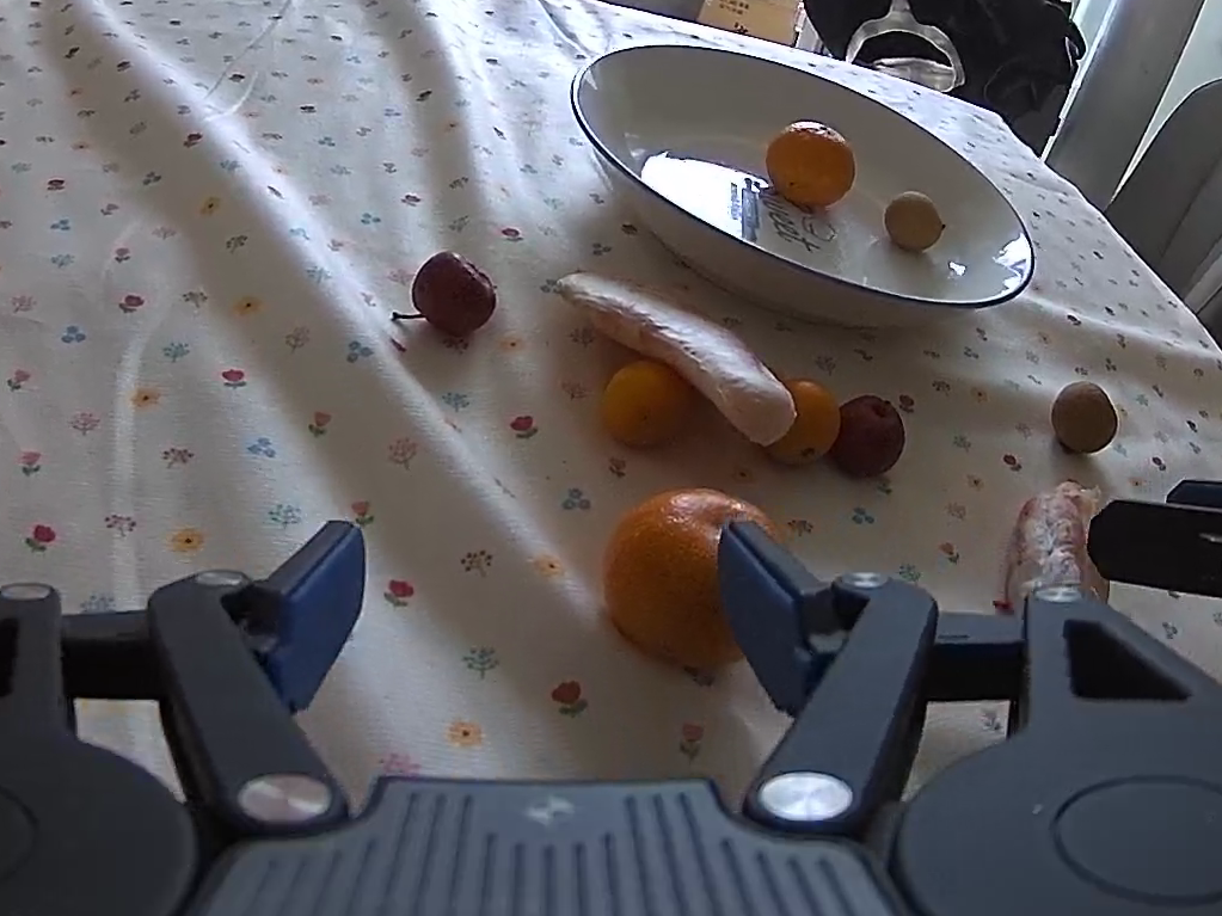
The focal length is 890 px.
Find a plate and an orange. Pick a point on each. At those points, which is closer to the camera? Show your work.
Plate: pixel (677, 121), depth ≈ 40.5 cm
Orange: pixel (658, 563), depth ≈ 18.4 cm
Depths: 18.4 < 40.5
Answer: orange
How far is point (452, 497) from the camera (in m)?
0.22
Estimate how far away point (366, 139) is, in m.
0.36
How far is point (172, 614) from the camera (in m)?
0.09
